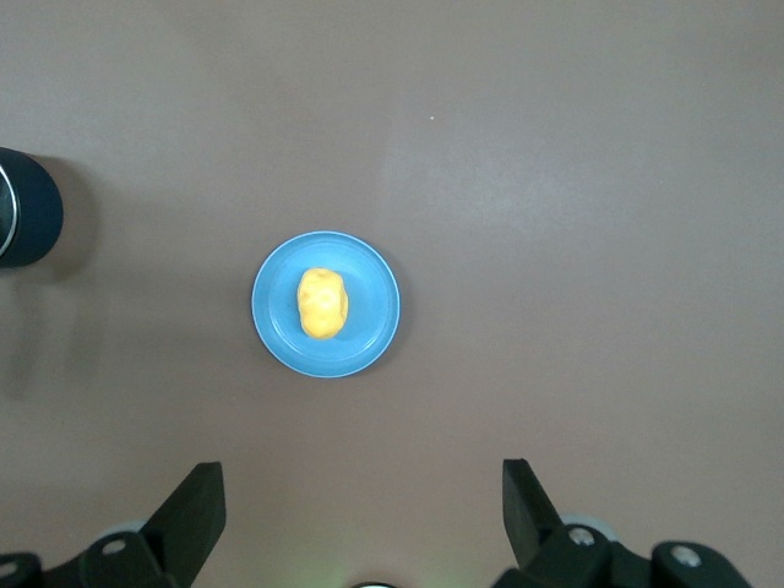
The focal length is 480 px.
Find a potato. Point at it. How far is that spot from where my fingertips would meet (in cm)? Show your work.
Where the fingertips would meet: pixel (363, 468), depth ~ 16.4 cm
Potato: pixel (321, 303), depth ~ 60.4 cm
Forward = object depth - fingertip depth = 60.4 - 16.4 = 44.0 cm
Right of the fingertips ~ -8.2 cm
Down from the fingertips ~ -5.1 cm
Straight-line distance = sqrt(forward**2 + right**2 + down**2) = sqrt(44.0**2 + (-8.2)**2 + (-5.1)**2) = 45.0 cm
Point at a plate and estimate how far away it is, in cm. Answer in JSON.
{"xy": [374, 308], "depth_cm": 64.8}
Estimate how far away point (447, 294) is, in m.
0.652
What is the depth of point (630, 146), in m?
0.618
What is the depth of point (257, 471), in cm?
69.6
